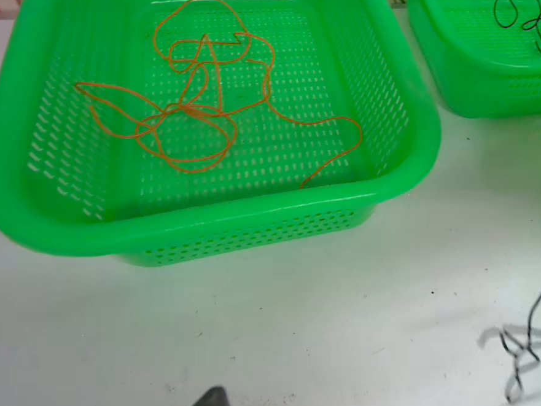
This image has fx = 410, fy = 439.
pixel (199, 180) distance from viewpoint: 0.37 m
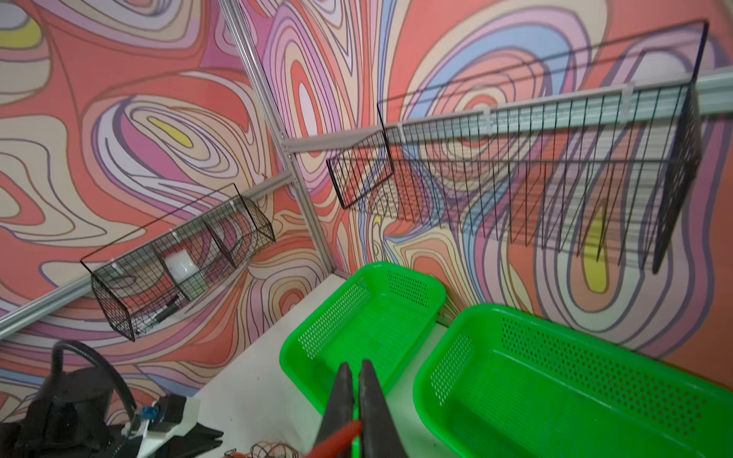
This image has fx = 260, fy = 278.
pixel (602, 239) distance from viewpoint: 0.37 m
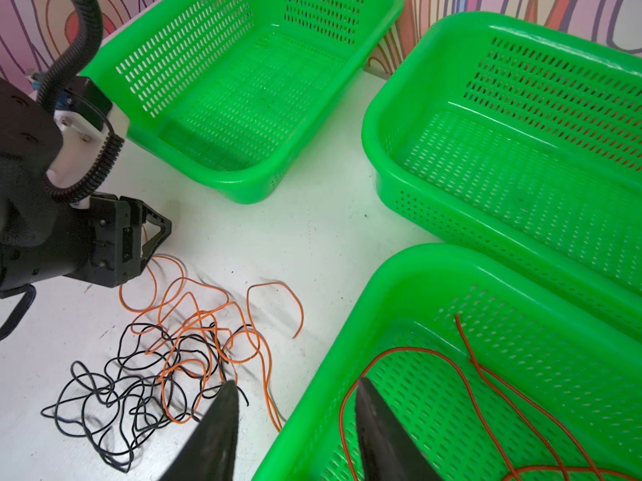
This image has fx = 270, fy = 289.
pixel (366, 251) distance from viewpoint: 0.32 m
